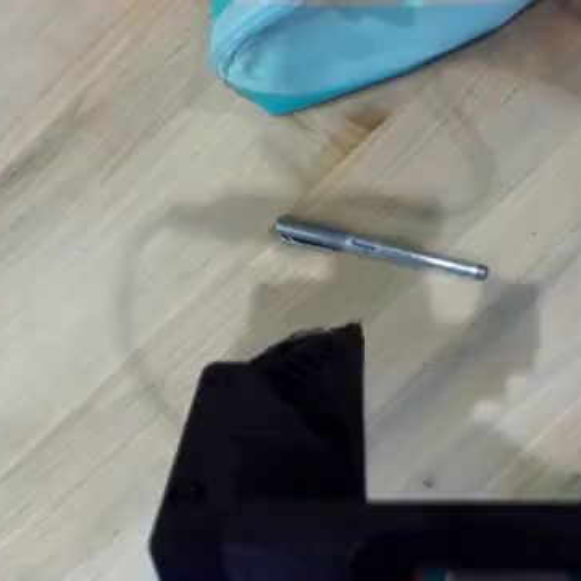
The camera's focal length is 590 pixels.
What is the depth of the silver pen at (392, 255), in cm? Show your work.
Physical span: about 14.2 cm
Edge pixels: (274, 225), (484, 279)
Apparent span = sqrt((484 - 274)^2 + (279 - 225)^2) = 217 px
Distance = focal length * physical span / apparent span = 590 * 14.2 / 217 = 38.6 cm
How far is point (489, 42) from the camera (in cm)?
38.6
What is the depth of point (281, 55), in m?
0.32
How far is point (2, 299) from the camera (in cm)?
36.9
